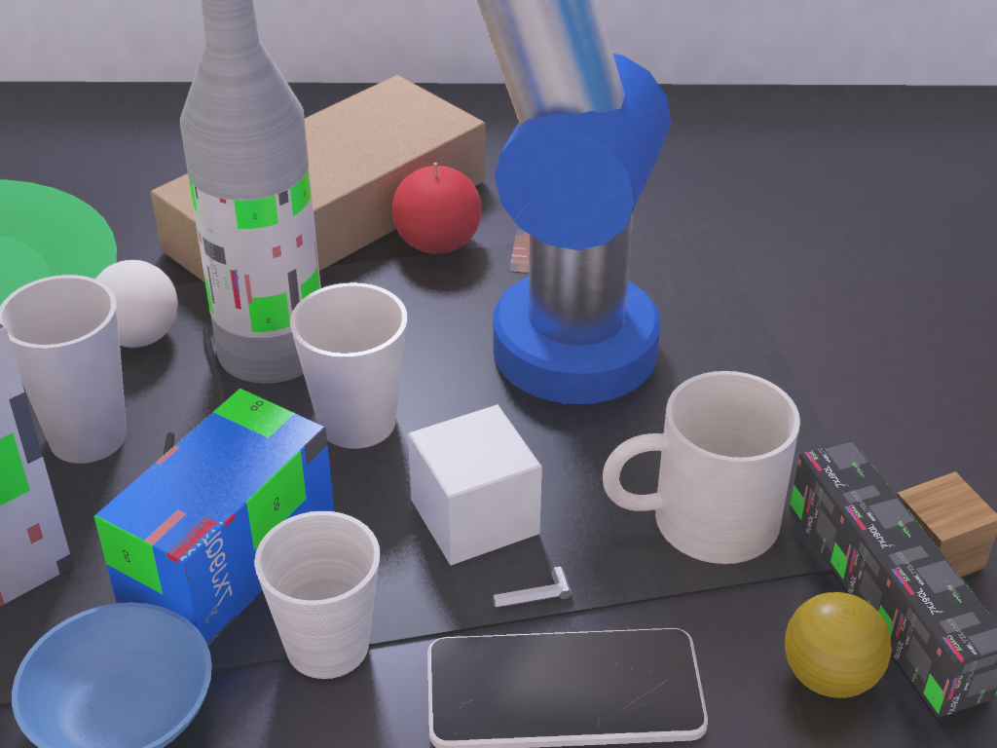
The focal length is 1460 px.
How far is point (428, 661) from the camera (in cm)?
81.6
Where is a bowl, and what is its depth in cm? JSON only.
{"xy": [113, 679], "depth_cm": 80.7}
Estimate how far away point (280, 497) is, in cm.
84.0
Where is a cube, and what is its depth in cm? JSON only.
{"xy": [953, 520], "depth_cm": 84.7}
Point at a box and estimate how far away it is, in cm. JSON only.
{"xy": [214, 510], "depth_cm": 80.4}
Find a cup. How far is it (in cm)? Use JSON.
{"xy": [354, 379], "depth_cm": 90.1}
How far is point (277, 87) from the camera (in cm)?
88.2
